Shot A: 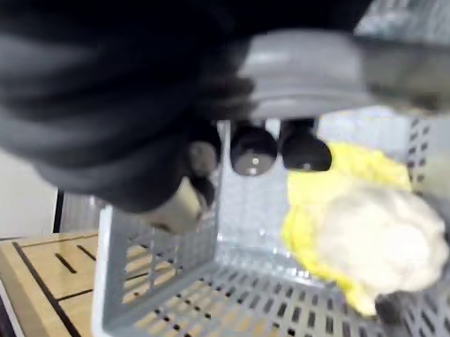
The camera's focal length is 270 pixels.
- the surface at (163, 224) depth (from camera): 9.8 cm
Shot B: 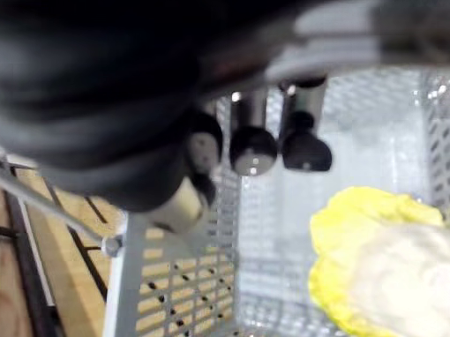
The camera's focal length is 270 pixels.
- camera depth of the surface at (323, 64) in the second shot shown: 6.4 cm
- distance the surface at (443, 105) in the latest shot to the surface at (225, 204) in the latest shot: 21.4 cm
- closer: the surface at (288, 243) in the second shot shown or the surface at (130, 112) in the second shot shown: the surface at (130, 112) in the second shot shown
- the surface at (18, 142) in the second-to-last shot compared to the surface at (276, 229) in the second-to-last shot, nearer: the surface at (18, 142) in the second-to-last shot
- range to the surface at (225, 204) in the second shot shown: 31.1 cm
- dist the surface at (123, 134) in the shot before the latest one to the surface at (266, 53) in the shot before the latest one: 3.8 cm
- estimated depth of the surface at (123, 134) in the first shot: 5.5 cm
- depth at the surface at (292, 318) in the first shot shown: 26.6 cm
